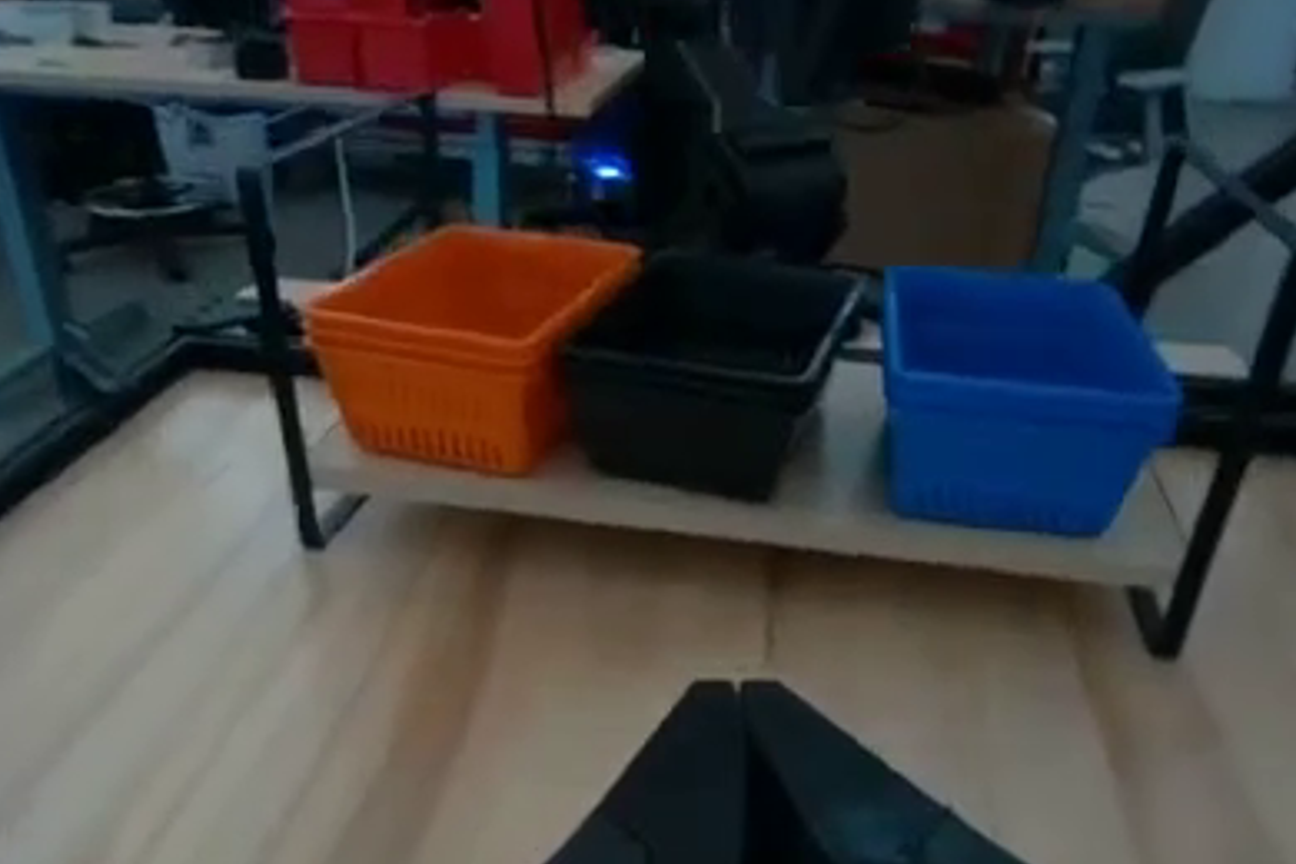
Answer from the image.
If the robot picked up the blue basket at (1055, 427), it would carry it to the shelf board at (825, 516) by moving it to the left in the frame.
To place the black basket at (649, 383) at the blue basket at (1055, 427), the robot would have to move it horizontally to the right in the image.
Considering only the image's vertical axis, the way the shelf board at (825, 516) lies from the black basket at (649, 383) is down.
